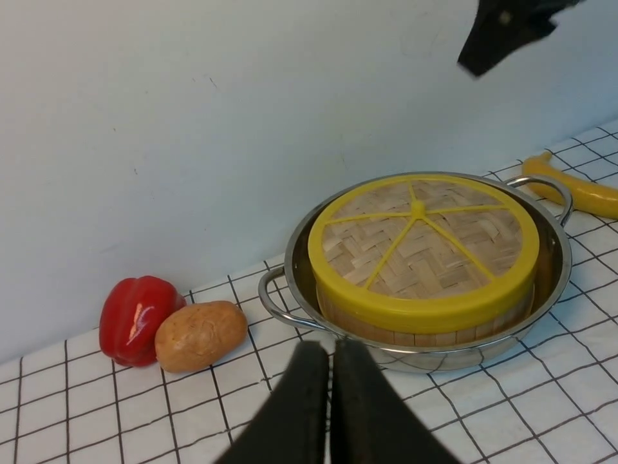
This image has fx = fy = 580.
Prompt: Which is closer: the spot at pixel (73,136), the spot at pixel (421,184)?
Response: The spot at pixel (73,136)

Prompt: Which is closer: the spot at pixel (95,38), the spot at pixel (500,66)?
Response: The spot at pixel (95,38)

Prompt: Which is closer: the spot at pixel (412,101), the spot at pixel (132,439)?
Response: The spot at pixel (132,439)

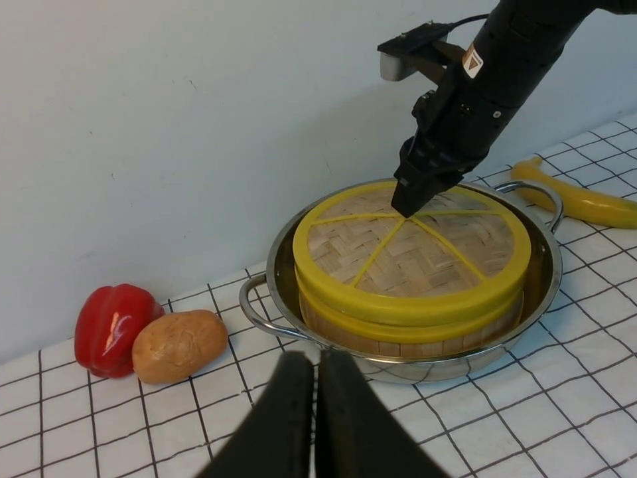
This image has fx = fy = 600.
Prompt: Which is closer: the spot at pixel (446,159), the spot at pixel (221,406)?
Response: The spot at pixel (446,159)

